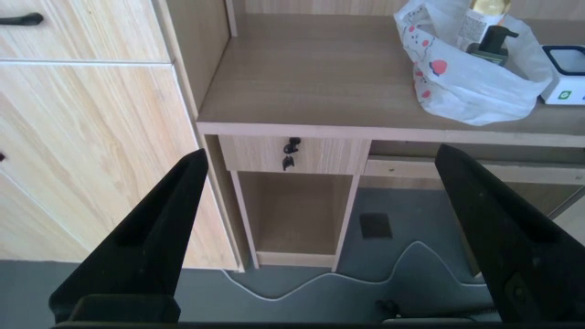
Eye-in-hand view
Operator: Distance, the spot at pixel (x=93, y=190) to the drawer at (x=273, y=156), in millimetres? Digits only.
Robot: 433
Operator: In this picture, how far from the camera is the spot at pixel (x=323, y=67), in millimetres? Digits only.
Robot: 659
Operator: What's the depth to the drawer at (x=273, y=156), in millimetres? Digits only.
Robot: 609
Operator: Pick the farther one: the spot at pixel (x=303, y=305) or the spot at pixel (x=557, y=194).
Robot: spot at pixel (x=303, y=305)
